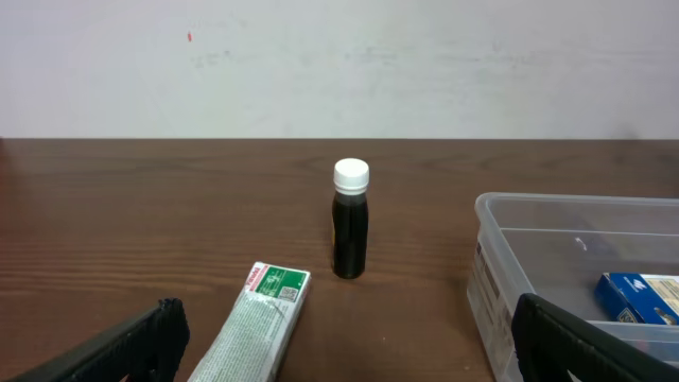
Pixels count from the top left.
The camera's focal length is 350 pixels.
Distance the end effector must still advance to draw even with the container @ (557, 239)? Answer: 179 mm
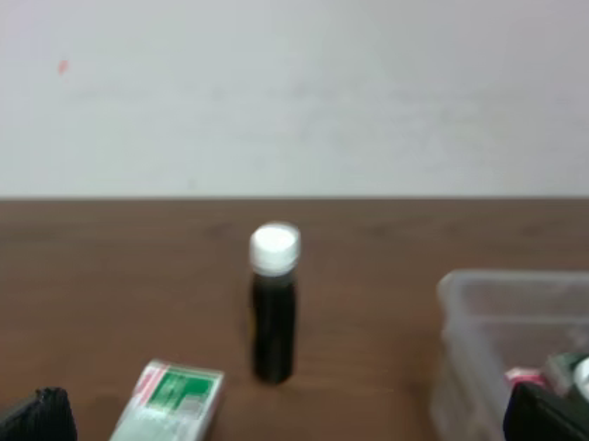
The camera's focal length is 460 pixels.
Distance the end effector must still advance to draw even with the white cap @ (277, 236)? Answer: 198 mm
